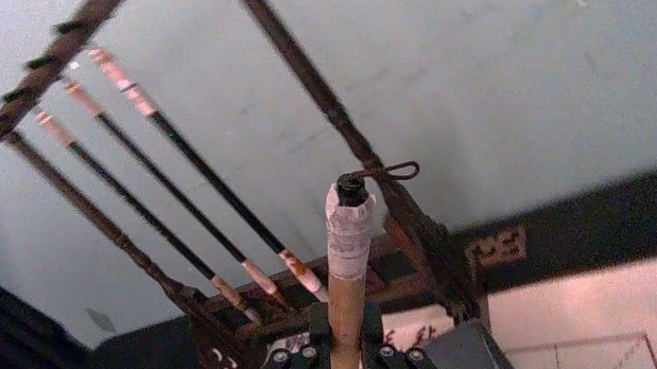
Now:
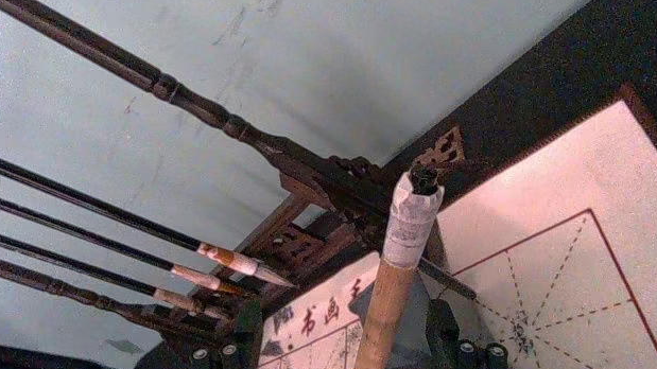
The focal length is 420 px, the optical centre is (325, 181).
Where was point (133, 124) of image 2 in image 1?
[239, 125]
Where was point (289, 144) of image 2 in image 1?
[405, 193]
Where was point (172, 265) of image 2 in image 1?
[244, 258]
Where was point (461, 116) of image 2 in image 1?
[528, 221]
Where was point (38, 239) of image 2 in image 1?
[90, 191]
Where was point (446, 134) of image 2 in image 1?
[510, 231]
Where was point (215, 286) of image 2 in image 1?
[272, 291]
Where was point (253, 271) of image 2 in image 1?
[315, 290]
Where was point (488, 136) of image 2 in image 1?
[553, 244]
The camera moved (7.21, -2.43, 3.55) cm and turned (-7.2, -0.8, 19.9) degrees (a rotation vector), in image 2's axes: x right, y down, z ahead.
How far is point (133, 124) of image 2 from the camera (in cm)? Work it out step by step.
In image 1: (239, 125)
Lens distortion: small
With the camera's turn undone = (239, 125) rotated by (7.2, 0.8, -19.9) degrees = (220, 104)
Parallax in x = 220 − 133 = 87 px
Pixels from centre = 220 − 325 = -105 px
Depth = (focal length × move right − pixels from centre × move ahead) ÷ parallax = (420 × 7.21 − (-105) × 3.55) ÷ 87 = (3028.2 − (-372.75)) ÷ 87 = 3400.95 ÷ 87 = 39.1 cm
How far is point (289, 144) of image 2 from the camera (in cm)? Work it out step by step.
In image 1: (405, 193)
Lens distortion: small
With the camera's turn undone = (405, 193) rotated by (7.2, 0.8, -19.9) degrees = (402, 112)
Parallax in x = 402 − 289 = 113 px
Pixels from centre = 402 − 325 = 77 px
Depth = (focal length × move right − pixels from centre × move ahead) ÷ parallax = (420 × 7.21 − 77 × 3.55) ÷ 113 = (3028.2 − 273.35) ÷ 113 = 2754.85 ÷ 113 = 24.4 cm
